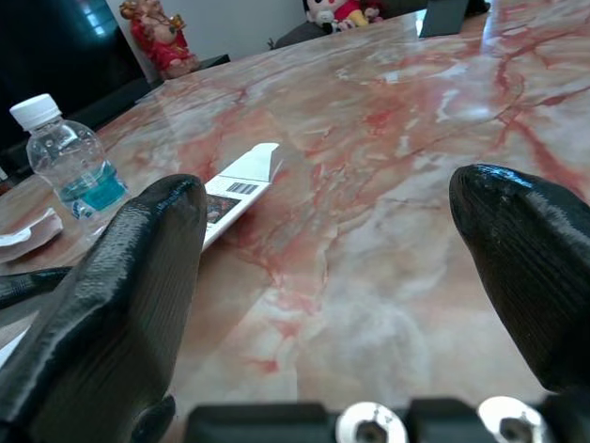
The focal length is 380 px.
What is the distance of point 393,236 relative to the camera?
0.807ft

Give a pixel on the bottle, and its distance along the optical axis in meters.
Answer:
[72, 164], 0.302 meters

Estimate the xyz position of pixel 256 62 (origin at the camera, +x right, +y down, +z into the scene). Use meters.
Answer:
(-0.087, -0.349, 0.836)

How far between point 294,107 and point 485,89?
0.757ft

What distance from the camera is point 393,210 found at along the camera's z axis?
26.7cm

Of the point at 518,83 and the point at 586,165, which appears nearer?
the point at 586,165

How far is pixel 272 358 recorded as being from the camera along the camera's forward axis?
0.652 feet

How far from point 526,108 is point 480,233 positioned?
0.987 feet

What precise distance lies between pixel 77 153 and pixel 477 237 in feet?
1.014

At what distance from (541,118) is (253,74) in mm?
564

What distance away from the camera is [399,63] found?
20.66 inches

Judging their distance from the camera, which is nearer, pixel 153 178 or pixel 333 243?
pixel 333 243

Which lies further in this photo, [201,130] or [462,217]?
[201,130]

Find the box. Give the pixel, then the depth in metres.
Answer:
[236,187], 0.286 metres

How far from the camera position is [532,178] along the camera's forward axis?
0.255ft

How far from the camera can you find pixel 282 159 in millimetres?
388

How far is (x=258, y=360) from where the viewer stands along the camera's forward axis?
0.200 m

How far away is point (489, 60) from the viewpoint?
0.436 metres

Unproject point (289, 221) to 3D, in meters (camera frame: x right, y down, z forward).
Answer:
(-0.004, 0.000, 0.294)
